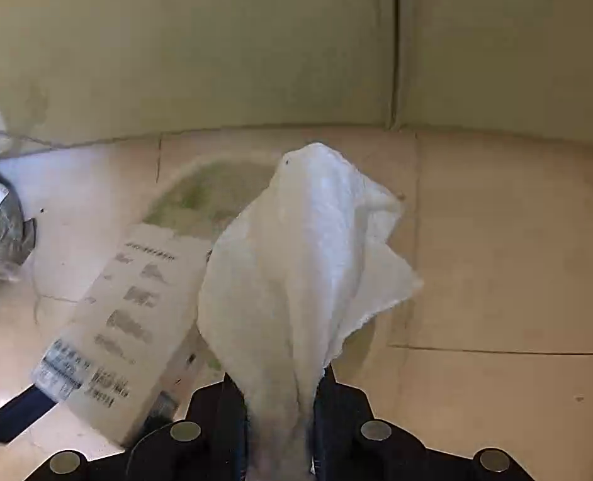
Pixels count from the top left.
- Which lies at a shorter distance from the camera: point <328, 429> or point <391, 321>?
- point <328, 429>
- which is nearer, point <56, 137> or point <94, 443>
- point <56, 137>
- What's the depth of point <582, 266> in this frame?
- around 32 centimeters
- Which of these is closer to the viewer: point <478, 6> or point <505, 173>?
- point <478, 6>
